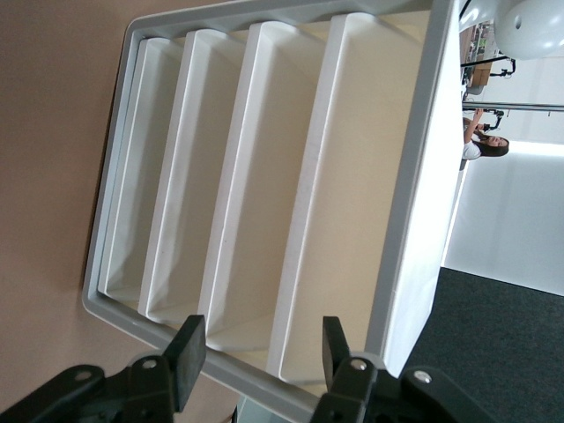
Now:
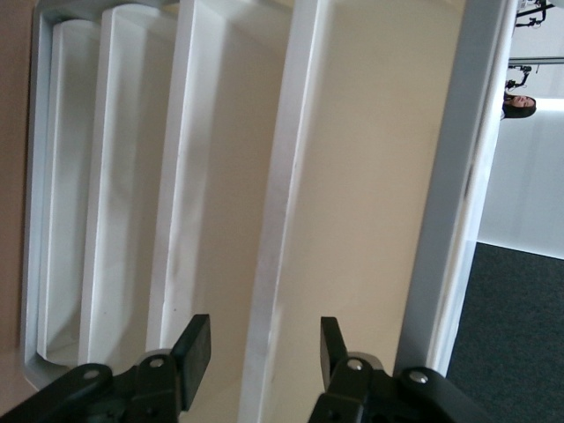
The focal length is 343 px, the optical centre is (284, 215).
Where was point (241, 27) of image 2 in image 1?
[284, 51]
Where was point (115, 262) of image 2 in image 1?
[174, 213]
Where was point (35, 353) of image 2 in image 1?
[96, 290]
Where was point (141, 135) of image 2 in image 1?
[202, 120]
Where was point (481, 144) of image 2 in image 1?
[430, 114]
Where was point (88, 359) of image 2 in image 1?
[149, 285]
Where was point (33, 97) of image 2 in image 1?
[118, 90]
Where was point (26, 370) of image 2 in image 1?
[90, 303]
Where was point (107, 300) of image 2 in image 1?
[166, 241]
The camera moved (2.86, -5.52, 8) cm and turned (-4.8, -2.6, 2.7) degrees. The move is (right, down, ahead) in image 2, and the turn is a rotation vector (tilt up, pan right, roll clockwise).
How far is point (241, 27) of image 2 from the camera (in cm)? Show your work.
Match in image 1: (284, 51)
Lens distortion: small
Without the rotation = (284, 51) rotated by (4.8, 2.6, -2.7) degrees = (291, 14)
Parallax in x = 291 - 241 = 50 px
Pixels from centre = 291 - 284 = 7 px
Depth = (focal length * move right - pixels from centre * move ahead) / parallax = (343 * 2.86 - 7 * 8) / 50 = (980.98 - 56) / 50 = 924.98 / 50 = 18.5 cm
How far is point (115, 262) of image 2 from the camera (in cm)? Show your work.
Match in image 1: (174, 213)
Lens distortion: small
Without the rotation = (174, 213) rotated by (4.8, 2.6, -2.7) degrees = (190, 189)
Parallax in x = 190 - 115 = 75 px
Pixels from centre = 190 - 284 = -94 px
Depth = (focal length * move right - pixels from centre * move ahead) / parallax = (343 * 2.86 - (-94) * 8) / 75 = (980.98 - (-752)) / 75 = 1732.98 / 75 = 23.1 cm
